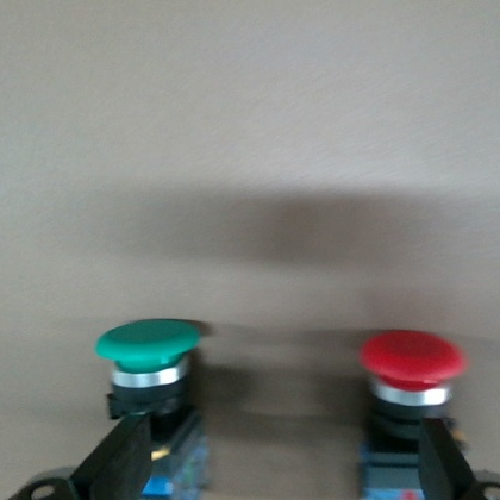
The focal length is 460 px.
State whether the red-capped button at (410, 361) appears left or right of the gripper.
It's right for the red-capped button at (410, 361).

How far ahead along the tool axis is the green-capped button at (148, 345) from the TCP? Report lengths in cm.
Something like 1.2 centimetres.

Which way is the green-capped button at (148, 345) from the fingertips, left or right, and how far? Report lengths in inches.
2.1 inches to the left, more or less.

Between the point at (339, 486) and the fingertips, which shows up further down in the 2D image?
The point at (339, 486) is further down in the 2D image.

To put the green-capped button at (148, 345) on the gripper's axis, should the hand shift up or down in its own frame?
Go up.

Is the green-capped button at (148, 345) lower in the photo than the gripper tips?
No.

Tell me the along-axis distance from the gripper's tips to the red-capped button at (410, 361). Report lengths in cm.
Approx. 0.7 centimetres.

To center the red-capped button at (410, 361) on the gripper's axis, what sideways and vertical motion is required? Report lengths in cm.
The gripper should go 4.4 centimetres to the right and 2.2 centimetres up.

